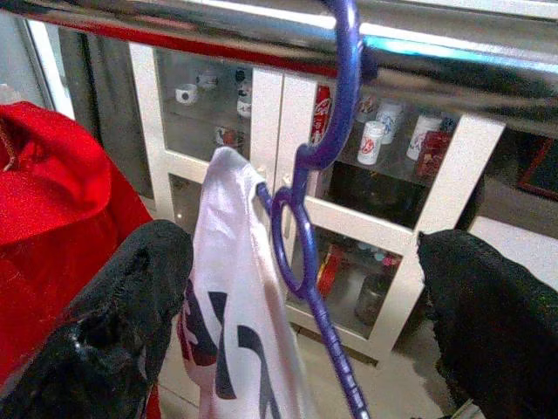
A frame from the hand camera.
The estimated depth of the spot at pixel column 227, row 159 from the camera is 0.239 m.
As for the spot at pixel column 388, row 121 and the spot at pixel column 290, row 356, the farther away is the spot at pixel column 388, row 121.
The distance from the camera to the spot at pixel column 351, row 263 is 0.904 m.
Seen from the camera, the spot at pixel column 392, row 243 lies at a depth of 0.761 m.
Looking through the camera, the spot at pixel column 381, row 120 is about 0.731 m away.
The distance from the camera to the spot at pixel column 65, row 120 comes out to 0.272 m.
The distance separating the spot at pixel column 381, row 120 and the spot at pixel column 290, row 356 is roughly 0.636 m.
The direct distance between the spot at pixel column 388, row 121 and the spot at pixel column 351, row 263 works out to 0.367 m.
